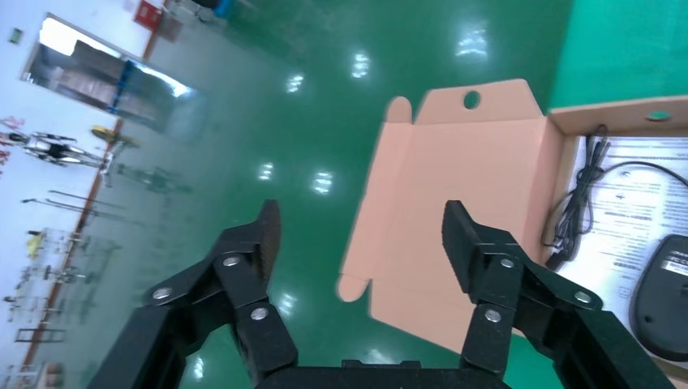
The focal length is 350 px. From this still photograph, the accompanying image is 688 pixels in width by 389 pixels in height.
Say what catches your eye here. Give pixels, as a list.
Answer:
- lid (462, 170)
- mouse (661, 296)

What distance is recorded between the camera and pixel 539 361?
353mm

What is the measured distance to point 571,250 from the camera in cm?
35.5

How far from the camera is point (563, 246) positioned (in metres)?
0.360

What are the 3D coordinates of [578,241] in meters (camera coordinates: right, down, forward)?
(0.236, 0.044, 0.354)

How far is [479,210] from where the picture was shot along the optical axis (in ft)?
1.366

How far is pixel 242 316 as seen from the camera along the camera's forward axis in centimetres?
9.0

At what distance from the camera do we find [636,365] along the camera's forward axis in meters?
0.079

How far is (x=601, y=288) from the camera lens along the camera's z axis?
330 millimetres

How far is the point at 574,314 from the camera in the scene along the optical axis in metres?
0.096

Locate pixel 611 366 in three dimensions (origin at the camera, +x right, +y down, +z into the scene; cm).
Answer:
(6.0, 3.8, 7.9)

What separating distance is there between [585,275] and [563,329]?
0.299 meters

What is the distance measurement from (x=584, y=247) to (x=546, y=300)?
0.994 ft
